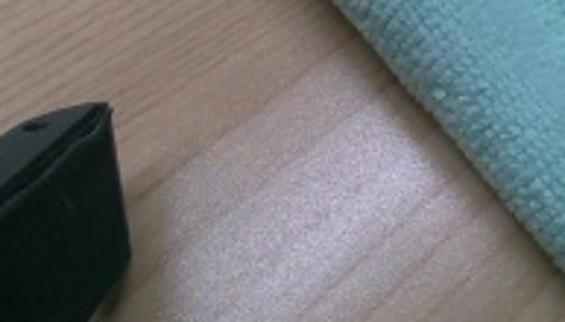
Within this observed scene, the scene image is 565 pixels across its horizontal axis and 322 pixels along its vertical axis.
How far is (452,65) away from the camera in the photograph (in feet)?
0.309

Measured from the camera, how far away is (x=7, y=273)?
69mm

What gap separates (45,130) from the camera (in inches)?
3.28

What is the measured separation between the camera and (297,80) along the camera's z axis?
11.1cm

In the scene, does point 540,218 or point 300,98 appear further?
point 300,98

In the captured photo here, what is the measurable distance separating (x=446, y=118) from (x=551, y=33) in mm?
22

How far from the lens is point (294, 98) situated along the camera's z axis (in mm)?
109

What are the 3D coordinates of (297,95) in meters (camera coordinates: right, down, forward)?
(0.003, -0.011, 0.109)

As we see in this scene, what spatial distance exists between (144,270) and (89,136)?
0.086ft

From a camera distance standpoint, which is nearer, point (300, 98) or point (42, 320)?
point (42, 320)

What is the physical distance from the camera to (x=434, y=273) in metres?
0.095

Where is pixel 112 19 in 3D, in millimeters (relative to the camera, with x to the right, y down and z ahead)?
(-30, -26, 119)

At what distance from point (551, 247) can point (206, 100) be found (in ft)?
0.199

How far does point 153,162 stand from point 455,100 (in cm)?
5.0

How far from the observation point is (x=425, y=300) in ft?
0.309

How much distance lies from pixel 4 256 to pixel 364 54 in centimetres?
6.5

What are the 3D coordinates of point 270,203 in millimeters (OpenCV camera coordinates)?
(-1, 7, 103)

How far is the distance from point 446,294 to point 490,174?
0.019 m

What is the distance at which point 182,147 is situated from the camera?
108 millimetres

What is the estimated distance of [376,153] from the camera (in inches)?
4.09
